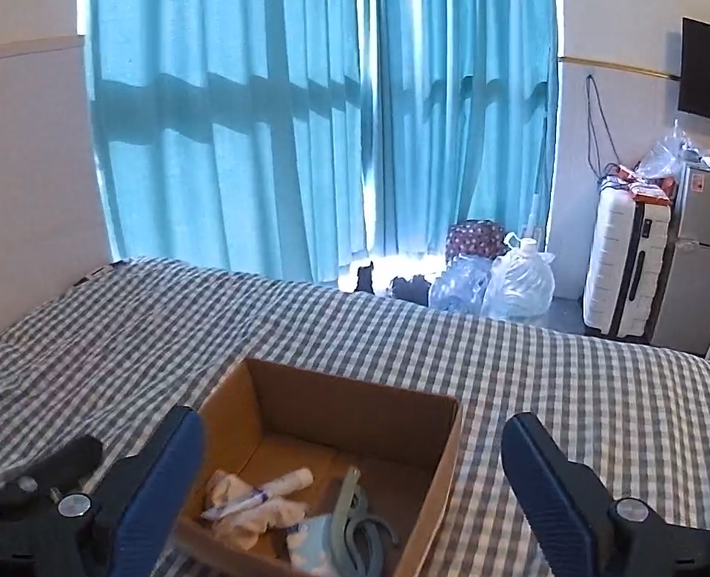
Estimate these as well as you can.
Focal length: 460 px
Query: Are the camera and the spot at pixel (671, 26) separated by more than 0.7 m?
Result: yes
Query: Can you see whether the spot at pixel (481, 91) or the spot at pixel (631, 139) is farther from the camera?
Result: the spot at pixel (481, 91)
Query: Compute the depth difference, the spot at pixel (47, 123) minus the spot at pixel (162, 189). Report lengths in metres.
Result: approx. -0.43 m
